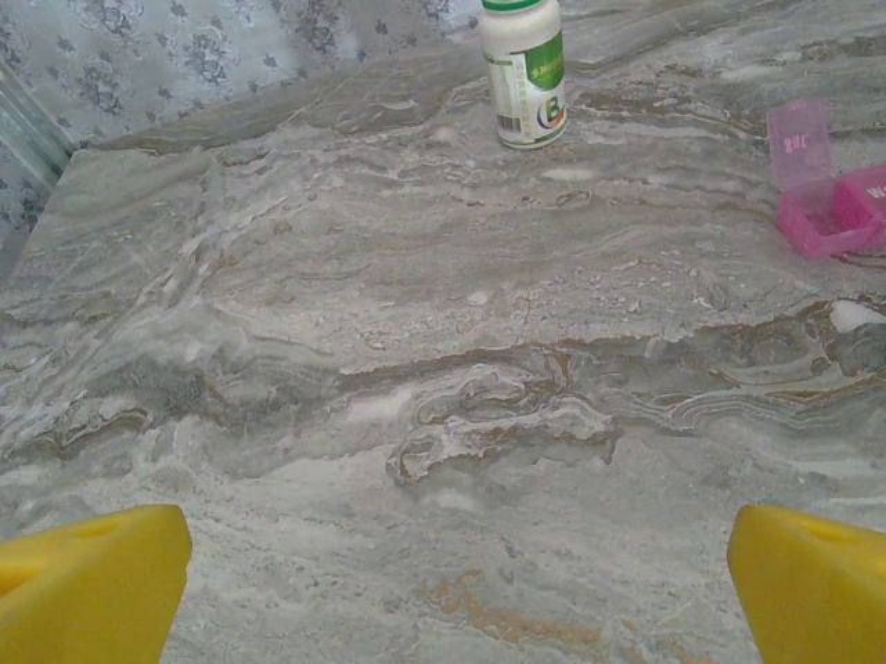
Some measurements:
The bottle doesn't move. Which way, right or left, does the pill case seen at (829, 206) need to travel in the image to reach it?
left
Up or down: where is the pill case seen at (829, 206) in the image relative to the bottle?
down
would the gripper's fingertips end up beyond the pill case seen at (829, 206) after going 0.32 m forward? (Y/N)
Y
